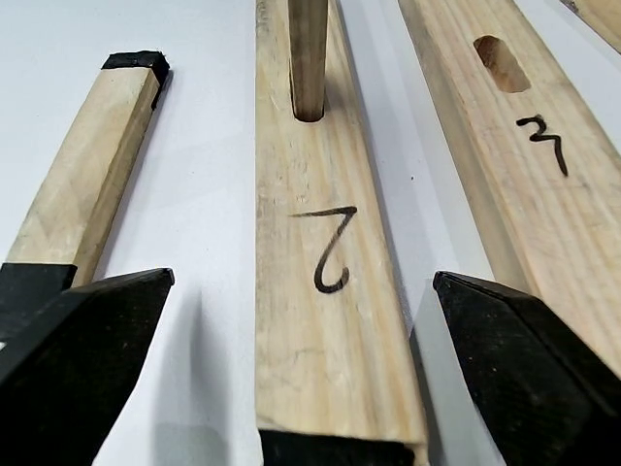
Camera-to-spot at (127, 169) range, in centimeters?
12.7 cm
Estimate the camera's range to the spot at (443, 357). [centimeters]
9.3 cm
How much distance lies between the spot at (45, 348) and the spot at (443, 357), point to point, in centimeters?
9.9 cm
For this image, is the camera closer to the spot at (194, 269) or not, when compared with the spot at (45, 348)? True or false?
false
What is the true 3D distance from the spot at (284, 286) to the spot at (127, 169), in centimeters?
9.5 cm
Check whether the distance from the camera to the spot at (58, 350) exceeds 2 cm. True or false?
true
